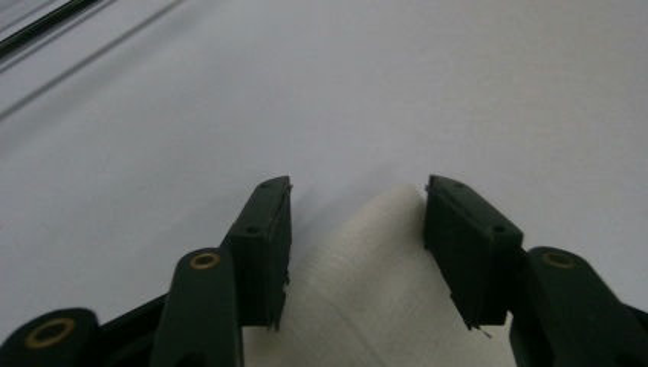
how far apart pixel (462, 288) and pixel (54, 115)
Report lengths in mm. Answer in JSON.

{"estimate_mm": 155}

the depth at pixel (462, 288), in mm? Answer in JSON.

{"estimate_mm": 76}

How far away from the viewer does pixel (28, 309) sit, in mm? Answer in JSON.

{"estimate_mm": 103}

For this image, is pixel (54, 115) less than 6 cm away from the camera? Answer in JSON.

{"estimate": false}

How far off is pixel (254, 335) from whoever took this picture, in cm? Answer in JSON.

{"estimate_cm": 8.0}

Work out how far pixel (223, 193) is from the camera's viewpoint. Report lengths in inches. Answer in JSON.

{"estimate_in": 4.8}

